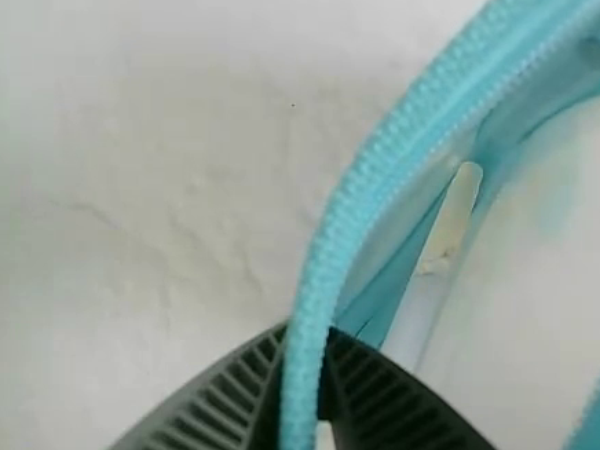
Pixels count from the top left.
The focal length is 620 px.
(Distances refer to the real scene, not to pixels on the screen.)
distance from the point at x=171, y=390 to the point at x=194, y=150? No need to be exact. -> 4 in
Give an estimate of the distance between the point at x=306, y=391 and the point at x=409, y=447. No need to be exact. -> 1 in
Compute the depth of the point at x=296, y=386 in camera coordinates. No need to be exact. -> 4 in
For this image, is the camera closer to the point at x=171, y=390 or not, when compared with the point at x=409, y=447? -> no
Find the depth of the point at x=163, y=373. No need to be exact. -> 12 in
Kindly provide the distance between the point at x=296, y=386 and the point at x=163, y=373. No need to be exact. -> 8 in
